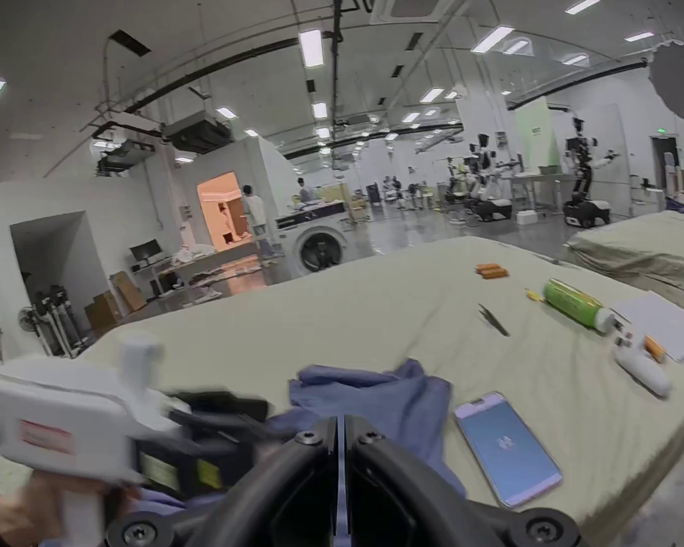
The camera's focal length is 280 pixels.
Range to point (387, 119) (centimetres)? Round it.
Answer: 756
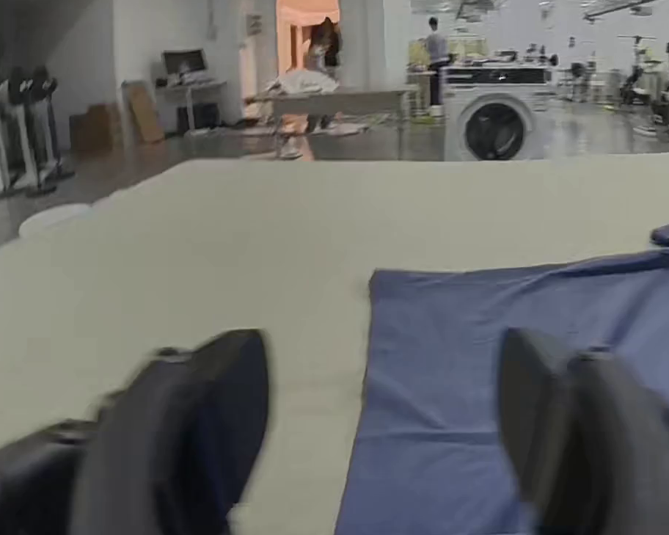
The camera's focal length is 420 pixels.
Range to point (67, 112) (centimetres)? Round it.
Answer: 509
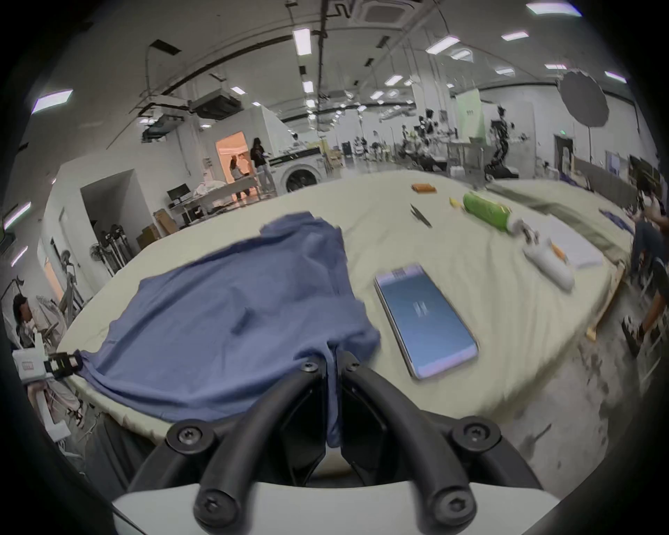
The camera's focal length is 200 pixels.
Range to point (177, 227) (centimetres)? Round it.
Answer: 454
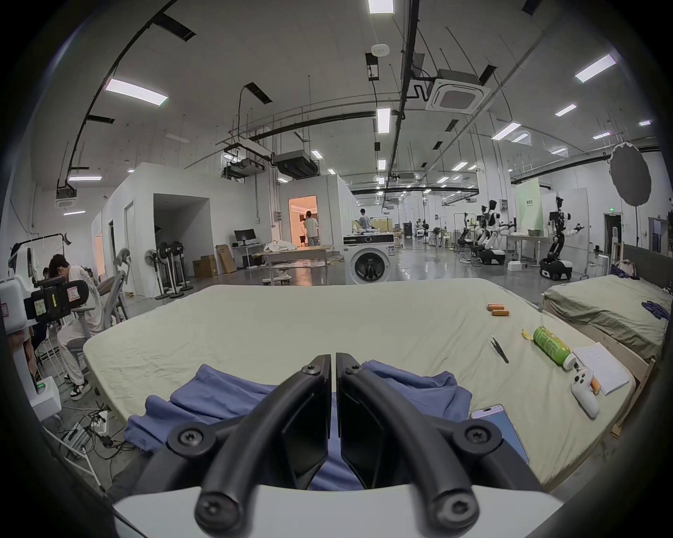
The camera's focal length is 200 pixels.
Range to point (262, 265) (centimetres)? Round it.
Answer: 641
